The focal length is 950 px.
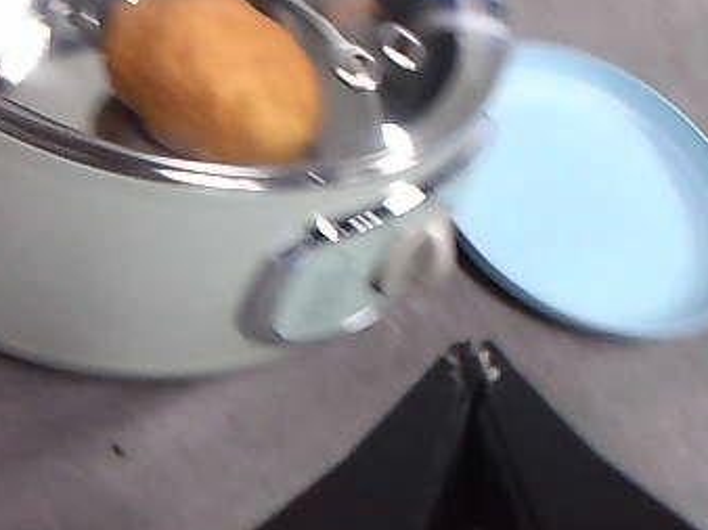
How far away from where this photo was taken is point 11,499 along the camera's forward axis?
0.355 m

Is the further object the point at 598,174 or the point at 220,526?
the point at 598,174

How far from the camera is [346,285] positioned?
1.105 ft

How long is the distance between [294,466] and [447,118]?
152mm

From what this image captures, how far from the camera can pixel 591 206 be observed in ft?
1.681

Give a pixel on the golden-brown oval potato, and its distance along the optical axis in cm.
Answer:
(210, 74), 34.7 cm

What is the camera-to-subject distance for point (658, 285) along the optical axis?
19.29 inches

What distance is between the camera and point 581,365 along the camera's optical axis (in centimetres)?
45.1

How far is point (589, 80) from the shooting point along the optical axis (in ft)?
1.842

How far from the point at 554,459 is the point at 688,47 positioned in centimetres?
61.3

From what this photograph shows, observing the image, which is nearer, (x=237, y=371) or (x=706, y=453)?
(x=237, y=371)

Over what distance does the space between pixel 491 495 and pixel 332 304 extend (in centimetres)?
23.8

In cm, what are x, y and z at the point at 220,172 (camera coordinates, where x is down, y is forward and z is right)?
(-2.7, 28.0, -3.8)

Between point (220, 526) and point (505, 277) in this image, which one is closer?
point (220, 526)

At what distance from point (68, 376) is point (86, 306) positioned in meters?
0.073

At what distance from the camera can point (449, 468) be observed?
103 mm

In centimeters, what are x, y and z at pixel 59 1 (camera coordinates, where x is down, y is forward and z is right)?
(-11.2, 41.4, -12.4)

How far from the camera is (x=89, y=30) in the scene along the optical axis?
0.431 m
